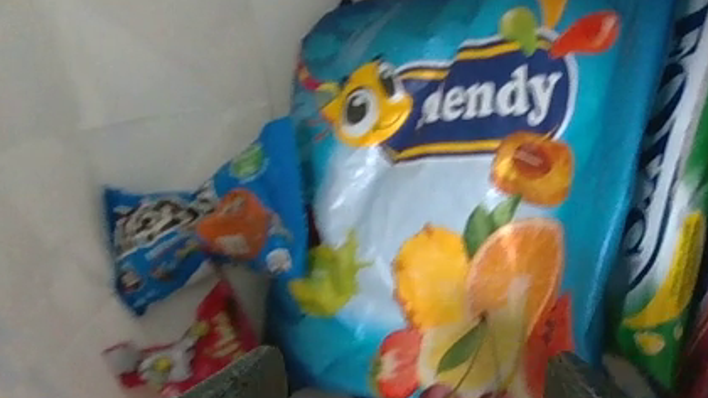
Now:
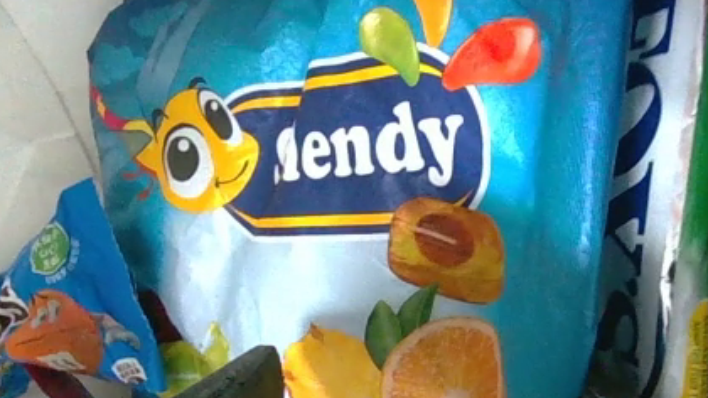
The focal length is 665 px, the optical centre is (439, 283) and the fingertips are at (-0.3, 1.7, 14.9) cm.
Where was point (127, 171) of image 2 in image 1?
[312, 118]
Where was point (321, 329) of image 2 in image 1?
[431, 227]
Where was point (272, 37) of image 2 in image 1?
[437, 31]
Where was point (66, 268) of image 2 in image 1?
[257, 174]
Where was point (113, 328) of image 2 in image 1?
[277, 224]
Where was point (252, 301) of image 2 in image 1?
[383, 209]
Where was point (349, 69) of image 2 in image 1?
[488, 47]
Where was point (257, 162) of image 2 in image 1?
[408, 115]
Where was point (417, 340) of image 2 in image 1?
[499, 237]
